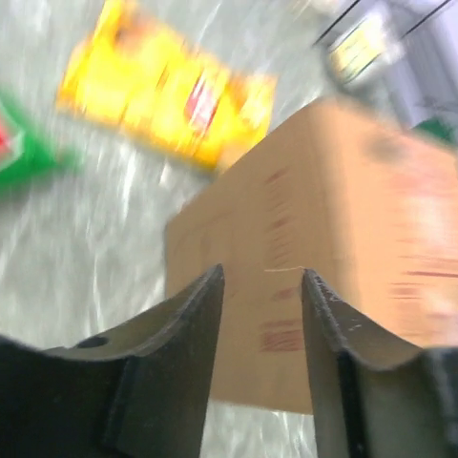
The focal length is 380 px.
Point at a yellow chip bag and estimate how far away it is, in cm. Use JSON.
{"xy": [136, 78], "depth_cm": 43.7}
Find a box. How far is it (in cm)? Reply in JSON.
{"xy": [340, 196], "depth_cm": 21.7}
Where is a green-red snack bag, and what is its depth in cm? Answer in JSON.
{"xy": [11, 153], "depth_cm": 28.4}
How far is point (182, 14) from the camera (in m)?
0.548
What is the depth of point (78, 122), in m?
0.410
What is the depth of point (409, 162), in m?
0.275
